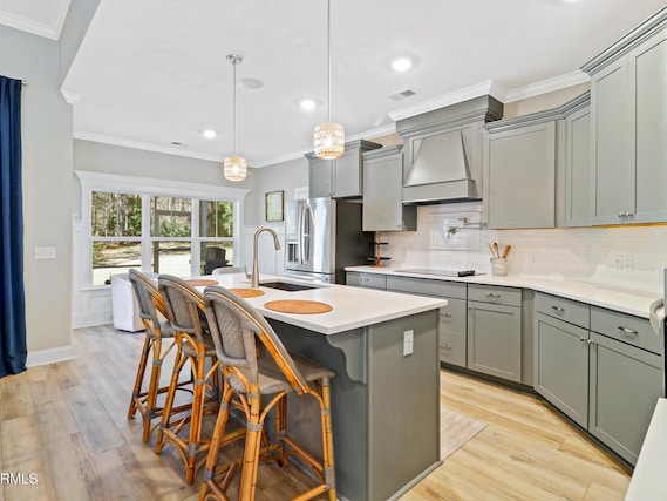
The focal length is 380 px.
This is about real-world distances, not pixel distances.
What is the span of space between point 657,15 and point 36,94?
473cm

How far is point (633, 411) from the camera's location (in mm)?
2005

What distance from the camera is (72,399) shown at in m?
2.77

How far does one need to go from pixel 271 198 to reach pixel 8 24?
157 inches

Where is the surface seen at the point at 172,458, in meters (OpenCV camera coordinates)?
(-0.90, 1.15, 2.06)

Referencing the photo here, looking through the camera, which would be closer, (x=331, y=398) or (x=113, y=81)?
(x=331, y=398)

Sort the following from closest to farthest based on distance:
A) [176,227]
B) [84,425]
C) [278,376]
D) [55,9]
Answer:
[278,376] → [84,425] → [55,9] → [176,227]

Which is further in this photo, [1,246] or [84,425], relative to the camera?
[1,246]

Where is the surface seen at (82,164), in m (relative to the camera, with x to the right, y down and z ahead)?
(-3.43, -1.17, 5.01)

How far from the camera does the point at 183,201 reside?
20.0 feet

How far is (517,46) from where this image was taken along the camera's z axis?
2.83 meters

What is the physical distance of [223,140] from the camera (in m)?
5.34

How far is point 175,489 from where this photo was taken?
180 centimetres

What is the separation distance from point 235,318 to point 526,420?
2.26 m

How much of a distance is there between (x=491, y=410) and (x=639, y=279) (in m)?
1.40

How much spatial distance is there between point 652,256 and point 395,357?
2.16 meters

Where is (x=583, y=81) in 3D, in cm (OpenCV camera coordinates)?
(210, -142, 325)

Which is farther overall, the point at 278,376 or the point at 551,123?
the point at 551,123

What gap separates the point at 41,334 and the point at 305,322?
3382 mm

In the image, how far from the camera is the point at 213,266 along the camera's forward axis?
6.55 meters

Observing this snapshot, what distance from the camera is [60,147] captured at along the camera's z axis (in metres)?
3.58

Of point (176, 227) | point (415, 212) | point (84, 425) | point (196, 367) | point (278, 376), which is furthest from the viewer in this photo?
point (176, 227)

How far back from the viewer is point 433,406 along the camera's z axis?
202 cm
